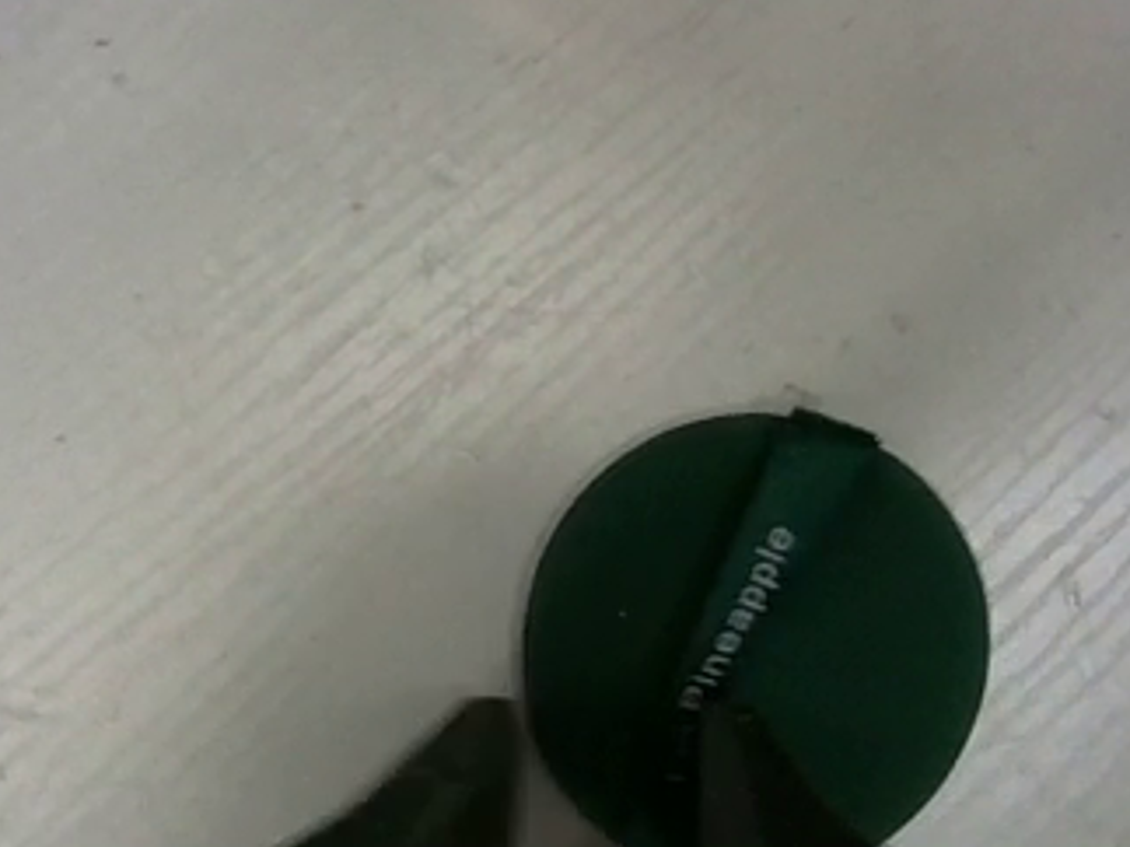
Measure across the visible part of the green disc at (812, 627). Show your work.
True span ≈ 5.2 cm
Endpoints: (526, 693), (983, 588)
Apparent span = sqrt((983 - 526)^2 + (693 - 588)^2) = 469 px
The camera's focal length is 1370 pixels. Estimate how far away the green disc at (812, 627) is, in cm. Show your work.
Distance from the camera = focal length * true span / apparent span = 1370 * 5.2 / 469 = 15.2 cm
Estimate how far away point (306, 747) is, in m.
0.149
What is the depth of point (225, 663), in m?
0.147
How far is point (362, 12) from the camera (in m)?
0.145
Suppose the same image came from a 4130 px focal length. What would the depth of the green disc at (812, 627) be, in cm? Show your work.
Distance from the camera = focal length * true span / apparent span = 4130 * 5.2 / 469 = 45.8 cm
